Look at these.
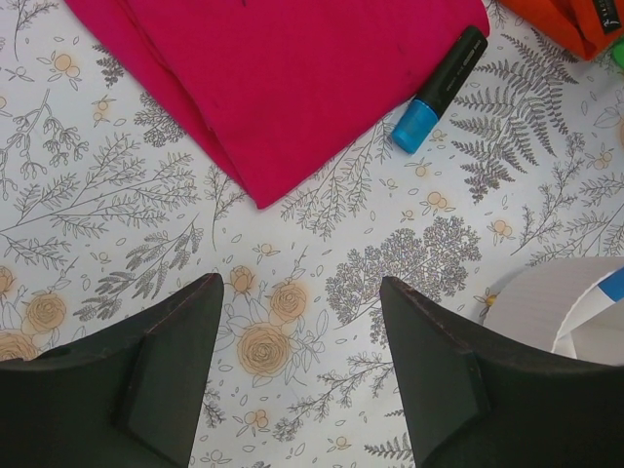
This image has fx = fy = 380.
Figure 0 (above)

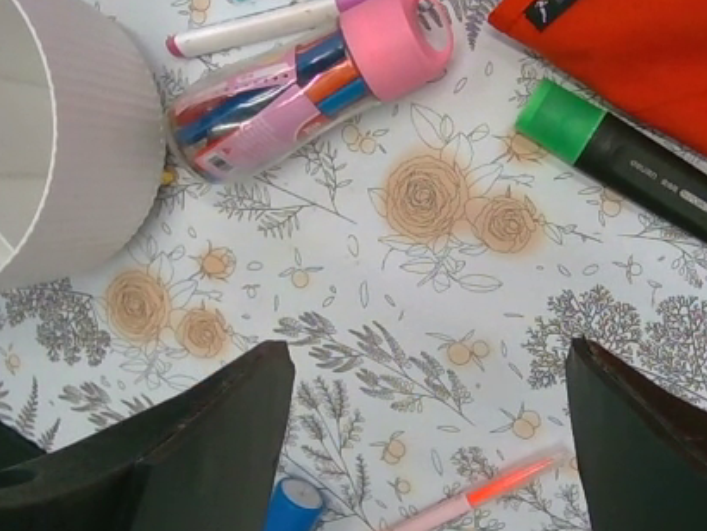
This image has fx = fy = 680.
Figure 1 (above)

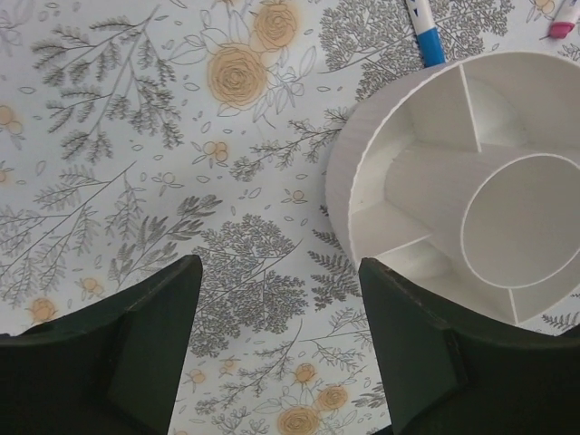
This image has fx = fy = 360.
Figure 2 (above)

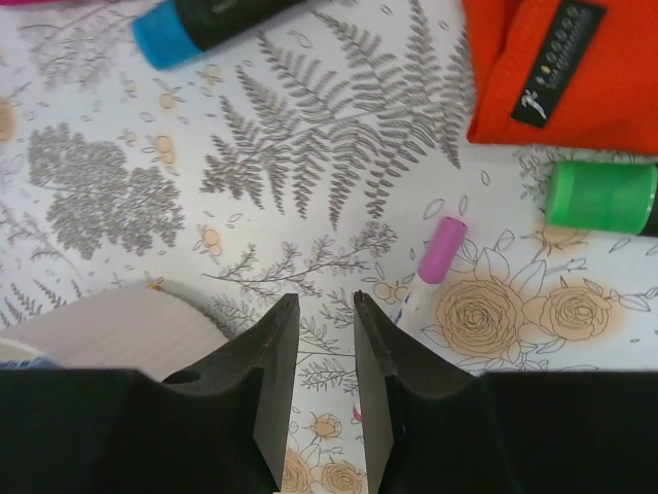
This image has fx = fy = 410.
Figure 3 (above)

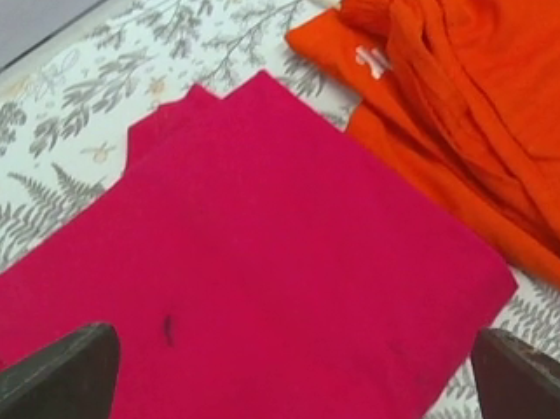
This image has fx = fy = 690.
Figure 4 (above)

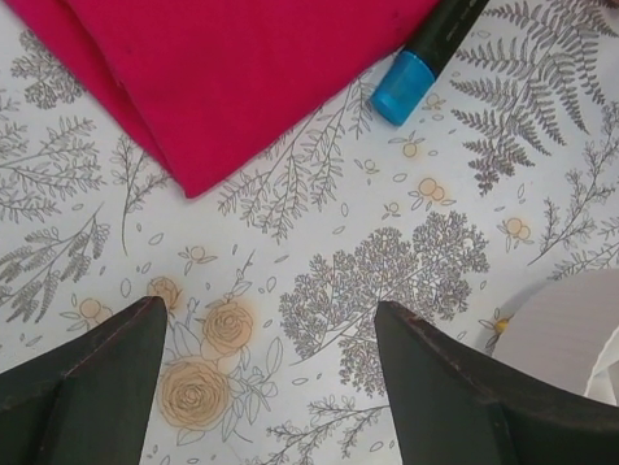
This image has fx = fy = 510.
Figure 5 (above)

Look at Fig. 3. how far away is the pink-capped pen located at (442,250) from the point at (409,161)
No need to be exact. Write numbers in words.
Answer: Four centimetres
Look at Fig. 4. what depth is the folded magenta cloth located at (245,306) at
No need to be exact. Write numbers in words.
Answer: Thirty-seven centimetres
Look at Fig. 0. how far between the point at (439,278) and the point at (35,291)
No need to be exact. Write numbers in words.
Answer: Thirty centimetres
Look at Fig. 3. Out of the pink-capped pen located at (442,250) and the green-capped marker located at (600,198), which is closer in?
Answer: The green-capped marker
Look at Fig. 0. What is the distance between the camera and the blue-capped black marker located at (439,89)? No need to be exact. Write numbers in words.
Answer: Twenty-nine centimetres
